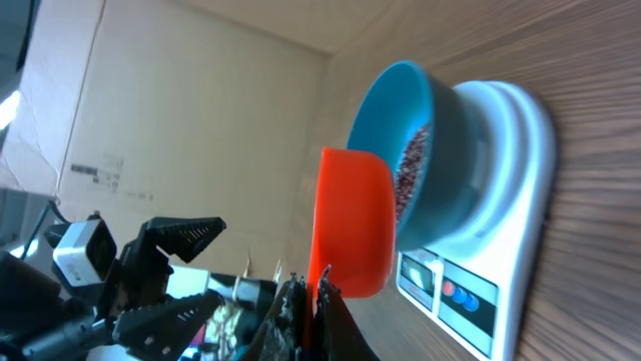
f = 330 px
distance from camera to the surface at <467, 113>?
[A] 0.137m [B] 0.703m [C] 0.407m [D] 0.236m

D

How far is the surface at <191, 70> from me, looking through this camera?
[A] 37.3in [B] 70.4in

A

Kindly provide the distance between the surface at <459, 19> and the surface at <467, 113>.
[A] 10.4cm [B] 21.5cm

B

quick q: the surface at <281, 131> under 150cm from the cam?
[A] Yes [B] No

A

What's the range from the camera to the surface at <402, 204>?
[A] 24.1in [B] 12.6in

B

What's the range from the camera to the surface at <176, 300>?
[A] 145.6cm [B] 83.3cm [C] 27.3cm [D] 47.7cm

C

